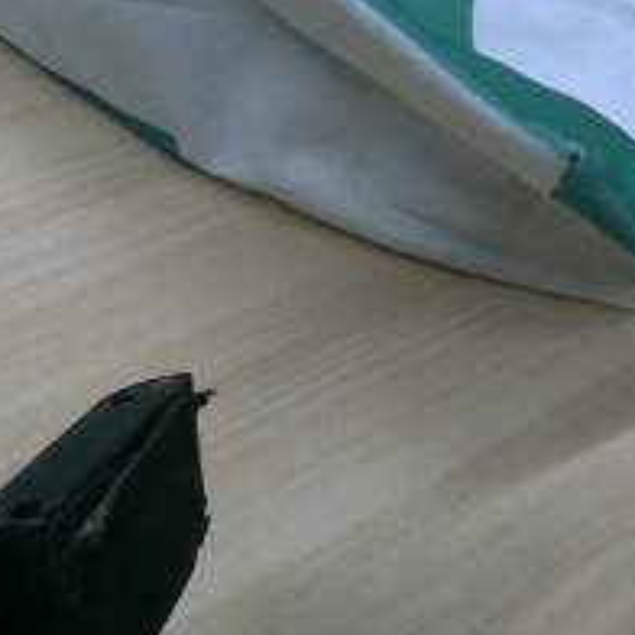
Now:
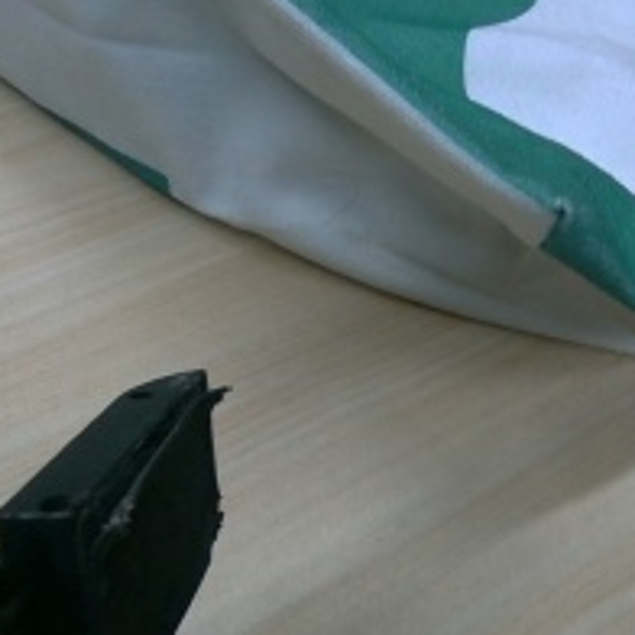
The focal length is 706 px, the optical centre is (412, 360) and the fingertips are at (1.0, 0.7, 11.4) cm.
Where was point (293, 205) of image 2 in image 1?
[302, 164]
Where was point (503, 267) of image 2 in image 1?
[513, 223]
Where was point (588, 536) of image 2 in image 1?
[596, 486]
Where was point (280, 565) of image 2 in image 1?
[293, 516]
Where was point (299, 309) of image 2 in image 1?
[310, 267]
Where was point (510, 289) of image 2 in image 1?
[519, 246]
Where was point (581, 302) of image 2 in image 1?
[590, 258]
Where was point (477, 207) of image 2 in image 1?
[488, 158]
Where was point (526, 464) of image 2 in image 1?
[535, 418]
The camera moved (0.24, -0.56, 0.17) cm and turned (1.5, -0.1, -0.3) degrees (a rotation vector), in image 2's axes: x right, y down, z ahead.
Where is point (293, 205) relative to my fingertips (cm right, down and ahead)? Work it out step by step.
Match in image 1: (302, 164)
Lens distortion: small
With the camera's turn undone = (302, 164) rotated by (-1.5, 0.1, 0.3) degrees = (305, 183)
Shift in y = 183 - 205 = -22 px
Pixels from centre = 183 - 360 = -177 px
Depth = (focal length · move down - pixels from centre · move ahead) / shift = (706 · (-0.56) - (-177) · 0.17) / (-22) = (-395.36 - (-30.09)) / (-22) = -365.27 / (-22) = 16.6 cm
Right of the camera = (x - centre x) · depth / focal length = (293 - 412) · 16.6 / 706 = -2.8 cm
Down from the camera = (y - centre y) · depth / focal length = (205 - 360) · 16.6 / 706 = -3.6 cm
Offset = (right, down, depth) - fingertips = (-2.8, -3.6, 16.6) - (1.0, 0.7, 11.4) = (-3.8, -4.3, 5.2) cm
Would closing now pinch that exact spot? no
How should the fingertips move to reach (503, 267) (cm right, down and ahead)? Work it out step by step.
Match in image 1: (513, 223)
Lens distortion: small
With the camera's turn undone = (513, 223) rotated by (-1.5, 0.1, 0.3) degrees = (514, 243)
Shift in y = 243 - 267 = -24 px
Pixels from centre = 243 - 360 = -117 px
Depth = (focal length · move down - pixels from centre · move ahead) / shift = (706 · (-0.56) - (-117) · 0.17) / (-24) = (-395.36 - (-19.89)) / (-24) = -375.47 / (-24) = 15.6 cm
Right of the camera = (x - centre x) · depth / focal length = (503 - 412) · 15.6 / 706 = 2.0 cm
Down from the camera = (y - centre y) · depth / focal length = (267 - 360) · 15.6 / 706 = -2.1 cm
Offset = (right, down, depth) - fingertips = (2.0, -2.1, 15.6) - (1.0, 0.7, 11.4) = (1.0, -2.8, 4.2) cm
Would closing now pinch that exact spot? no
